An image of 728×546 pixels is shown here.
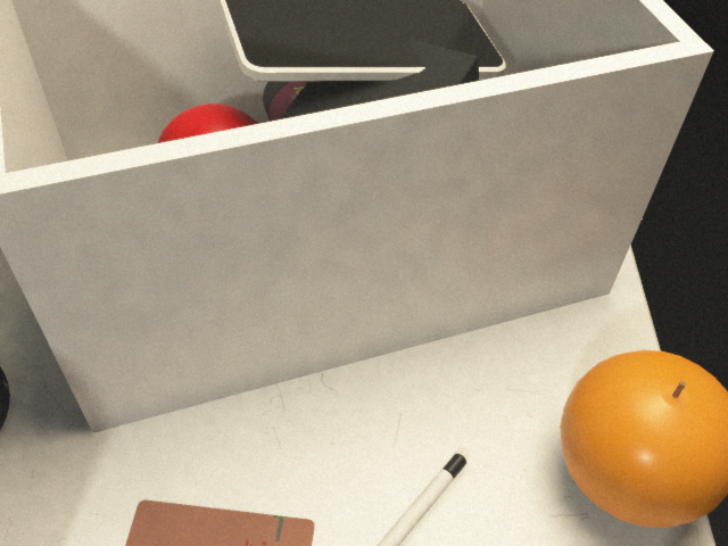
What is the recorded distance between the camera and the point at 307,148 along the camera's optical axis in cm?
30.9

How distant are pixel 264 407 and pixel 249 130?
0.563ft

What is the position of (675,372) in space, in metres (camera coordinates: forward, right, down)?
(0.353, 0.138, 0.044)

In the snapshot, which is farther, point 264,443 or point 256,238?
point 264,443

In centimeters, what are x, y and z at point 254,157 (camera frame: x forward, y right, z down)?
(30.3, -4.2, -4.4)

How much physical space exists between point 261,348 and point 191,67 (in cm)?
19.3

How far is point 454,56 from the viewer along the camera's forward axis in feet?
1.409

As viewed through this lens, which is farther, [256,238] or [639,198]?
[639,198]

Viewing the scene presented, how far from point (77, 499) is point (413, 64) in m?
0.279

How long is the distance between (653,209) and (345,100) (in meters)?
1.100

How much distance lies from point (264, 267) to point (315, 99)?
0.118m

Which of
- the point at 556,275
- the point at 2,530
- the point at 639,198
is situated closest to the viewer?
the point at 2,530

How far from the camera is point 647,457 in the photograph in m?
0.335

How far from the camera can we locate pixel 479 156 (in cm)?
34.4

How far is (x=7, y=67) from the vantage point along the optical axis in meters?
0.350

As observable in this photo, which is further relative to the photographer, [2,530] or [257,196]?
[2,530]

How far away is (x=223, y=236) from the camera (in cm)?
33.0

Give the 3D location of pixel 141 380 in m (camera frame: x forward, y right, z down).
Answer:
(0.387, -0.108, 0.052)

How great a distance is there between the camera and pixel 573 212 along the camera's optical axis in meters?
0.398

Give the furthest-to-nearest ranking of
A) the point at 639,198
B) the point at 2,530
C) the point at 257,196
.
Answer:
the point at 639,198 → the point at 2,530 → the point at 257,196

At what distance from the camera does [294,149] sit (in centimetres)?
30.7

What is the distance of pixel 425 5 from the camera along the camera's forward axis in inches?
18.58

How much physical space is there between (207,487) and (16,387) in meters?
0.121
